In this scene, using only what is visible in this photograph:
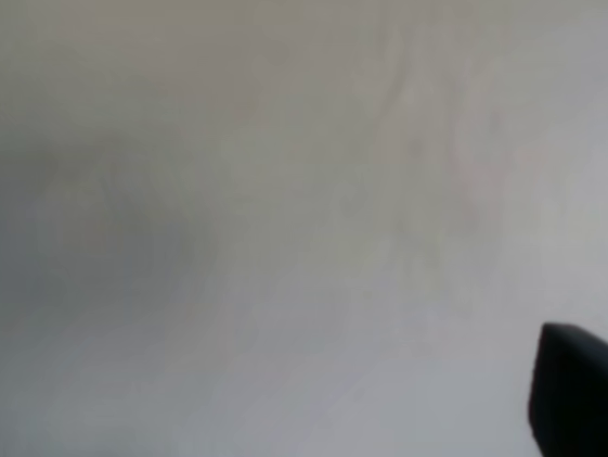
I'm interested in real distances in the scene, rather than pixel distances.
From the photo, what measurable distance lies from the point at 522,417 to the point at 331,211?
16.4 centimetres

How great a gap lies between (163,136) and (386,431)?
0.22 meters

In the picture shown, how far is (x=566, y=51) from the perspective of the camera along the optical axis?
1.551 feet

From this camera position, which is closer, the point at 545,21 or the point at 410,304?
the point at 410,304

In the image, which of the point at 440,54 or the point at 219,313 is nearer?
the point at 219,313

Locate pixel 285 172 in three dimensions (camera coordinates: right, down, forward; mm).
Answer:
(-11, -35, 414)

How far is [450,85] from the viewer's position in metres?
0.45

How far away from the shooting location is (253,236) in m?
0.40

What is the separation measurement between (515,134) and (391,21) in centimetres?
11.5

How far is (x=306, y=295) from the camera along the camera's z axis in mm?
391

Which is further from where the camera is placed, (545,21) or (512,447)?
(545,21)

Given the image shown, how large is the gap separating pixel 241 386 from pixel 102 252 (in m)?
0.11

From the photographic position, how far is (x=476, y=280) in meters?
0.41

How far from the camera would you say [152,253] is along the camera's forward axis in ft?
1.27

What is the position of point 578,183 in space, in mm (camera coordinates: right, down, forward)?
(181, -29, 440)

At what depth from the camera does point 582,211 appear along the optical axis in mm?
434

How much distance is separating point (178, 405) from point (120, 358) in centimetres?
4.1

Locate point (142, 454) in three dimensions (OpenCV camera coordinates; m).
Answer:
(-0.085, 0.118, 0.353)

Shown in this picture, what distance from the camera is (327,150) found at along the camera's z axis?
0.42m

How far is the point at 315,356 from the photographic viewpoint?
1.247 ft

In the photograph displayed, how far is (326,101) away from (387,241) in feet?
0.33
